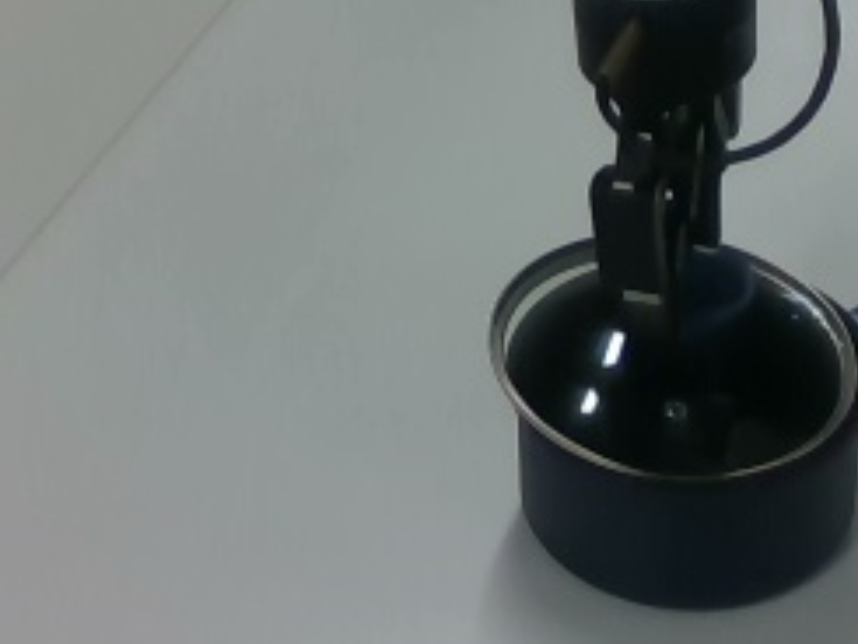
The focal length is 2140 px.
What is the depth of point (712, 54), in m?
0.844
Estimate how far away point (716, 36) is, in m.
0.840
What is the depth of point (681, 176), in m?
0.884
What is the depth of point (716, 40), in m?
0.840
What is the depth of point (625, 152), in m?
0.869
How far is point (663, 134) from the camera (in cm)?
86.2
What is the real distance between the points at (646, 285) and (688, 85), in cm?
8.6
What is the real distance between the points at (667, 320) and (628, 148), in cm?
9.0
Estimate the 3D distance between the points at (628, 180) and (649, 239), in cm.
2.6
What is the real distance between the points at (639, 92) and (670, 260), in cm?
8.1
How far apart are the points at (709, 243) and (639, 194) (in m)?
0.140
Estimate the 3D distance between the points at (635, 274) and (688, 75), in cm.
8.9
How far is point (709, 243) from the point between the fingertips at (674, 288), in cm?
3.4
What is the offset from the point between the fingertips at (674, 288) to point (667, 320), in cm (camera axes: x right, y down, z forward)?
-0.8, 1.3, -4.0
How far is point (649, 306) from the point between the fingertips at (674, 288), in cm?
5.3
